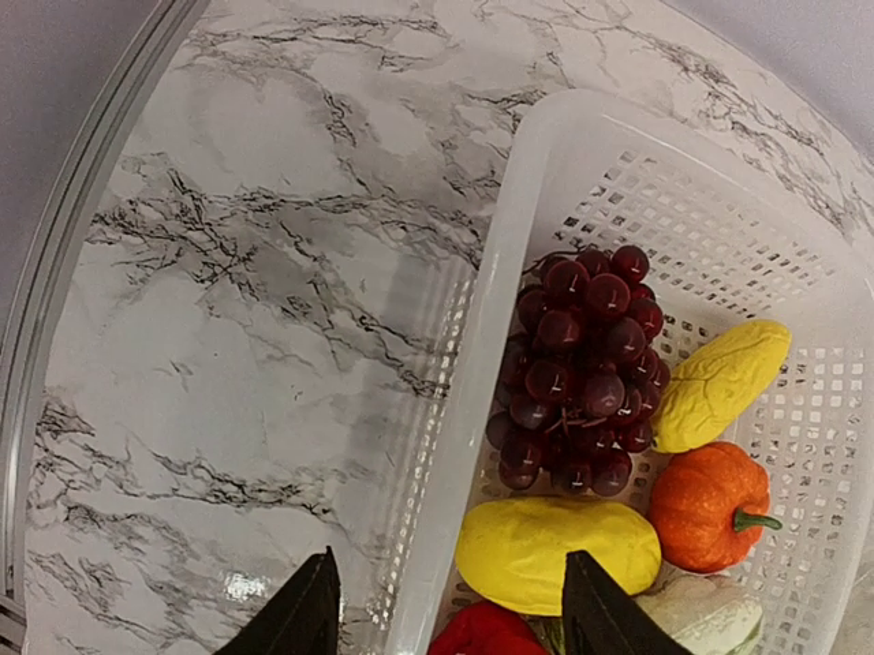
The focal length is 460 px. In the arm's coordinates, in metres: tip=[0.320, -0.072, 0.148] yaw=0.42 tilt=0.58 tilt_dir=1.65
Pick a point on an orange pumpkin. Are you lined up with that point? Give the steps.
Orange pumpkin: at (712, 497)
Going straight down, the gripper lands at: (421, 525)
Error right in the image ≈ 0.161 m
Error up in the image ≈ -0.022 m (as if seen from straight overhead; perspective puts the point's pixel above the landing spot)
Image right, in the arm's axes = (cos(yaw), sin(yaw)) = (cos(0.42), sin(0.42)) = (0.913, 0.408)
Image up, in the arm's axes = (-sin(yaw), cos(yaw)) = (-0.408, 0.913)
Move = error right * image right + error up * image up = 0.161 * (0.913, 0.408) + (-0.022) * (-0.408, 0.913) = (0.156, 0.046) m
Goal = tip + move = (0.320, -0.072) + (0.156, 0.046) = (0.476, -0.026) m
Distance to move = sqrt(0.156^2 + 0.046^2) = 0.163 m
Lined up (within 0.02 m)? 0.163 >= 0.02, so no
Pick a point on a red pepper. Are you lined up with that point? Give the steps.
Red pepper: at (484, 628)
Going straight down, the gripper lands at: (421, 525)
Error right in the image ≈ 0.037 m
Error up in the image ≈ -0.076 m
Image right, in the arm's axes = (cos(yaw), sin(yaw)) = (cos(0.42), sin(0.42)) = (0.913, 0.408)
Image up, in the arm's axes = (-sin(yaw), cos(yaw)) = (-0.408, 0.913)
Move = error right * image right + error up * image up = 0.037 * (0.913, 0.408) + (-0.076) * (-0.408, 0.913) = (0.065, -0.054) m
Goal = tip + move = (0.320, -0.072) + (0.065, -0.054) = (0.385, -0.126) m
Distance to move = sqrt(0.065^2 + (-0.054)^2) = 0.085 m
Lined up (within 0.02 m)? 0.085 >= 0.02, so no
